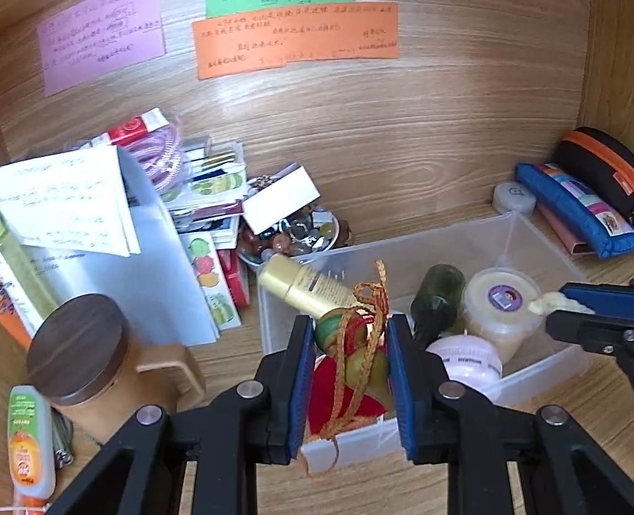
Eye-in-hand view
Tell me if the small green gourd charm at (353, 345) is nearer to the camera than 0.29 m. yep
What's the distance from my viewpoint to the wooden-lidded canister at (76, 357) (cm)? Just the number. 16.6
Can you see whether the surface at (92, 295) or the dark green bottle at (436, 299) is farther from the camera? dark green bottle at (436, 299)
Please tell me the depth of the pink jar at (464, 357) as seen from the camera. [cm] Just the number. 20.0
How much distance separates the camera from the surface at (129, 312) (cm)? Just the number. 28.4
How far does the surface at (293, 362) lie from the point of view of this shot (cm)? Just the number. 9.4
